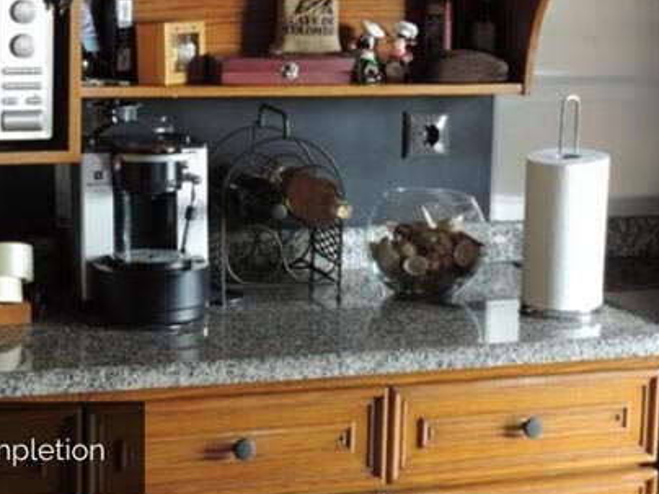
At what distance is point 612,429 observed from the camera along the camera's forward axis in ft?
9.29

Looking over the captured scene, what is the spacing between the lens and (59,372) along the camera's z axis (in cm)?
248

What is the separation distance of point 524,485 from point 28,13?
108 cm

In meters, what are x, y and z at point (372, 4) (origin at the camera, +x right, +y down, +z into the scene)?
(0.08, -0.45, 3.18)

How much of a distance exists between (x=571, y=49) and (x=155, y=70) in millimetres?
895

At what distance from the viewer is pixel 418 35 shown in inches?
126

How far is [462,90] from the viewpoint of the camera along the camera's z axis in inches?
121

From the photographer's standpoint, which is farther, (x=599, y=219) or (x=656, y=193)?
(x=656, y=193)

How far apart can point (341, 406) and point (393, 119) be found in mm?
777

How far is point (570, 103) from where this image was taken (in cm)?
337

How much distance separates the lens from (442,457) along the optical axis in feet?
8.95

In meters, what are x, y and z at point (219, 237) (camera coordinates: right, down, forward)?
(-0.20, -0.02, 3.07)

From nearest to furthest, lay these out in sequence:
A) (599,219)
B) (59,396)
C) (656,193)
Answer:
(59,396), (599,219), (656,193)

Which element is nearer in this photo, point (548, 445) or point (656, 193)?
point (548, 445)

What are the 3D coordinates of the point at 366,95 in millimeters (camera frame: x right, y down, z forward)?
(65, -268, 3043)

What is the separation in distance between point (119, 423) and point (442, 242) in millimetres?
712

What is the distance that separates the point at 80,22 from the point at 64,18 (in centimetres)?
4

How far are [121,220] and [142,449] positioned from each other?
455mm

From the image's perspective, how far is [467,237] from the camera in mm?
2968

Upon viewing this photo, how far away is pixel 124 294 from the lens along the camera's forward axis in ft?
8.89

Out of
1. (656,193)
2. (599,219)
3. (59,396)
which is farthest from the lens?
(656,193)

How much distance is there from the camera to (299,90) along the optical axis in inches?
118

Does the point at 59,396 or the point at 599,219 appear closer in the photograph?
the point at 59,396
